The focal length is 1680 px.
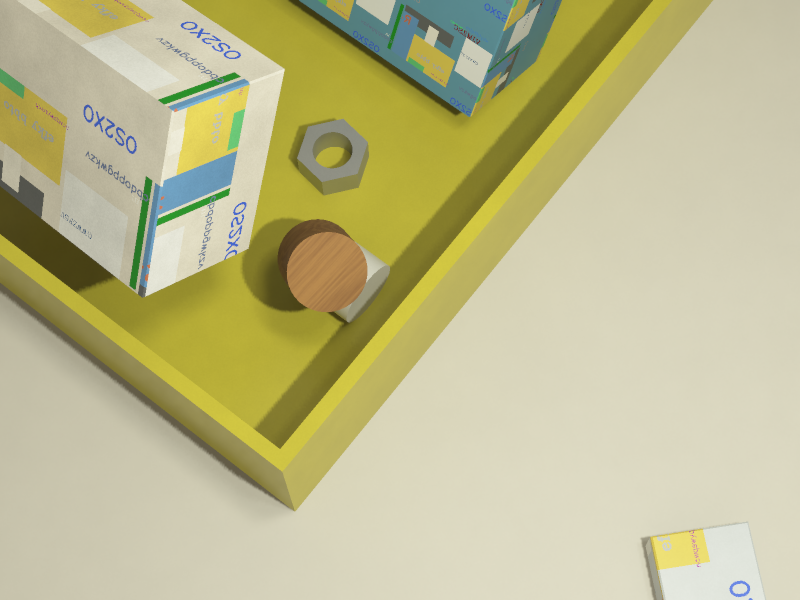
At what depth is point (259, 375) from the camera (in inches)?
32.76

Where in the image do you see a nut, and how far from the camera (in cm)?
[328,139], 86.7 cm

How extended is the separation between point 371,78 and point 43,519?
0.283 m

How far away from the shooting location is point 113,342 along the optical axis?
765 millimetres

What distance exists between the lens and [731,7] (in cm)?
90.4

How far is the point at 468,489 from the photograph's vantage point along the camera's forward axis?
0.813 meters

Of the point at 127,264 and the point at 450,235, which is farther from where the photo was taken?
the point at 450,235

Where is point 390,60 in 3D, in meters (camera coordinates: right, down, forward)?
(-0.005, -0.122, 0.861)

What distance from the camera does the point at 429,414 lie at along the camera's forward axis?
0.827 metres

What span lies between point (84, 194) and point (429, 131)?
8.57 inches

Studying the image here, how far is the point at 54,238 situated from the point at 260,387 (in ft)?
0.441

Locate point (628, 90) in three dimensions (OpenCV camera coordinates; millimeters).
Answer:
(117, -107, 864)

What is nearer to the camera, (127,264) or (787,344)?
(127,264)

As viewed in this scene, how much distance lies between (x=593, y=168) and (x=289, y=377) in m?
0.192

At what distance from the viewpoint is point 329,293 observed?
30.61 inches

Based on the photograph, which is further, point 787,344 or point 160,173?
point 787,344

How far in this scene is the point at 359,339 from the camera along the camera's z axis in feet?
2.749

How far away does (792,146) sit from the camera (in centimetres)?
87.5
